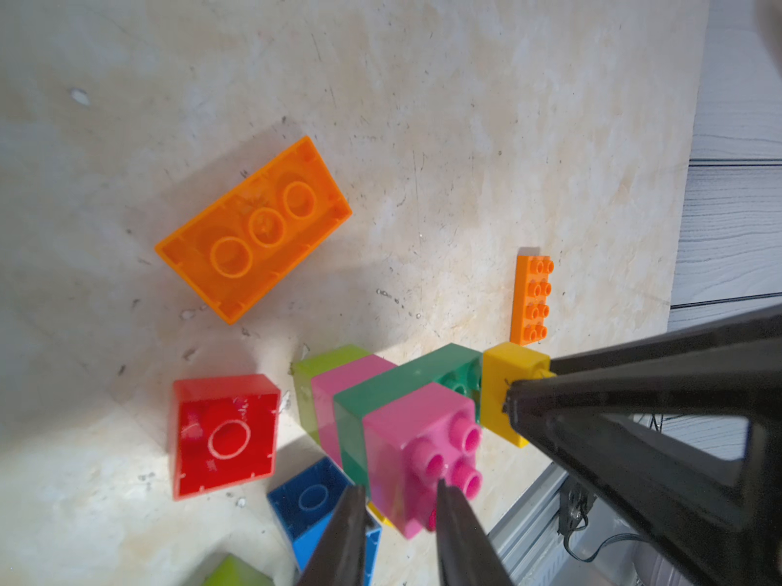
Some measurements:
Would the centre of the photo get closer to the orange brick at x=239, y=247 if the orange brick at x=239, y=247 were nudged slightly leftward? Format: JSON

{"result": "no"}

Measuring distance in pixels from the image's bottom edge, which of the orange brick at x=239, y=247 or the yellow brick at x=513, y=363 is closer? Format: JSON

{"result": "the yellow brick"}

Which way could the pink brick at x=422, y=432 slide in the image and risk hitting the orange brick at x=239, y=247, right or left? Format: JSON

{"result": "left"}

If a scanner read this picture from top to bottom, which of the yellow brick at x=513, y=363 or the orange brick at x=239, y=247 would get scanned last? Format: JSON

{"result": "the yellow brick"}

